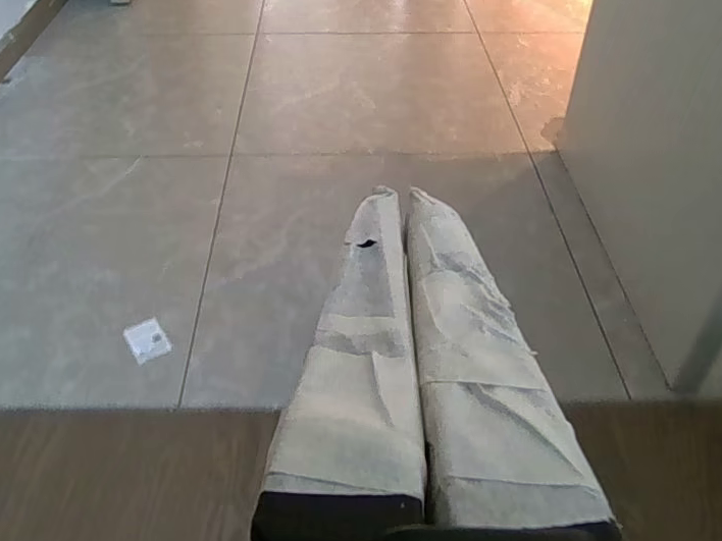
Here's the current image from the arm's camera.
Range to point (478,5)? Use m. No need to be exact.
I'd estimate 2.00 m.

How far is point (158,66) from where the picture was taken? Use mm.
Its depth is about 1646 mm.

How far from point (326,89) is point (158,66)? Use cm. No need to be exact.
My estimate is 45 cm.

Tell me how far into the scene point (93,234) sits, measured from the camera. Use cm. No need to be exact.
Maybe 116 cm.

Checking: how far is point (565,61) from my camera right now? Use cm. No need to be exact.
Point (565,61) sits about 171 cm away.

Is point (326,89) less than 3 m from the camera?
Yep.

